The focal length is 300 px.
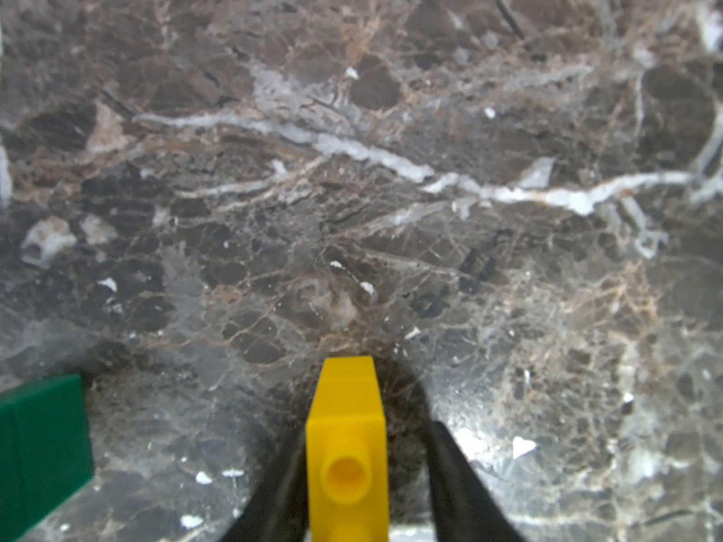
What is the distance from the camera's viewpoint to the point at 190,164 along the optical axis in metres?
0.096

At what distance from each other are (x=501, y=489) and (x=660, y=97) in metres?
0.133

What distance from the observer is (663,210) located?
0.327 ft

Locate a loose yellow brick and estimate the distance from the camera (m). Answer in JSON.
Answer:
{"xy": [346, 446], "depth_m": 0.058}

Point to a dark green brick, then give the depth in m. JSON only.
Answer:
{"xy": [10, 446], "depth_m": 0.078}

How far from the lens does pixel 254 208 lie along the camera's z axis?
97 mm

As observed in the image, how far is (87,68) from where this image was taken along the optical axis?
9.5 centimetres

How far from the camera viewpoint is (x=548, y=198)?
0.099 meters

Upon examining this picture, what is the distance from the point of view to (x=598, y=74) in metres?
0.098

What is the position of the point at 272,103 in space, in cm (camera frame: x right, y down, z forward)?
(-2.8, -5.0, 9.6)

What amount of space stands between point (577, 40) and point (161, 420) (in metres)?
0.177

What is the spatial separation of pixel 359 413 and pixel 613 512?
0.343ft

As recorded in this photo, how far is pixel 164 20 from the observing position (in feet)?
0.311

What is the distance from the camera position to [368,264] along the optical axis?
98 mm

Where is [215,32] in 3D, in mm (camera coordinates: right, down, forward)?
(-46, -71, 95)

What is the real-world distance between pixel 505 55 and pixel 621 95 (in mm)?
41
